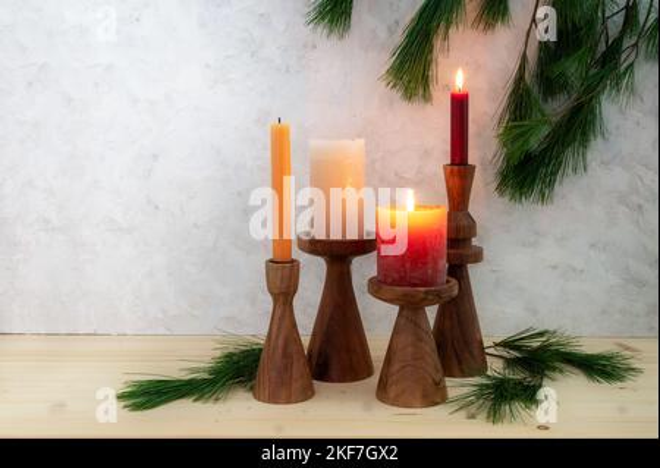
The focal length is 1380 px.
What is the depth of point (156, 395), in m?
1.461
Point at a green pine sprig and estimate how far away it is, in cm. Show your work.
Position in the image: (534, 373)
Opposite edges: (449, 401), (629, 355)
Apparent size = sqrt((629 - 449)^2 + (401 - 355)^2) = 186 px
True size ≈ 21.0 cm
Depth = focal length * true size / apparent size = 1380 * 21.0 / 186 = 155.8 cm
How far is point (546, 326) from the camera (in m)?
1.711
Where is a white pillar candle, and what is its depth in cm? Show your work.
Position in the image: (339, 176)
Opposite edges: (335, 141), (343, 238)
Apparent size = sqrt((343 - 335)^2 + (238 - 141)^2) = 97 px
True size ≈ 10.7 cm
Depth = focal length * true size / apparent size = 1380 * 10.7 / 97 = 152.2 cm
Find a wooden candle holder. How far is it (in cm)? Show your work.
Position in the image: (462, 307)
Opposite edges: (459, 166), (461, 376)
Apparent size = sqrt((461 - 459)^2 + (376 - 166)^2) = 210 px
True size ≈ 23.6 cm
Depth = focal length * true size / apparent size = 1380 * 23.6 / 210 = 155.1 cm
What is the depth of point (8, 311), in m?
1.714
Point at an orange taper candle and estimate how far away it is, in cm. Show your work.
Position in the image: (280, 189)
Opposite edges: (279, 121), (282, 260)
Apparent size = sqrt((282 - 279)^2 + (260 - 121)^2) = 139 px
True size ≈ 14.7 cm
Depth = focal length * true size / apparent size = 1380 * 14.7 / 139 = 145.9 cm
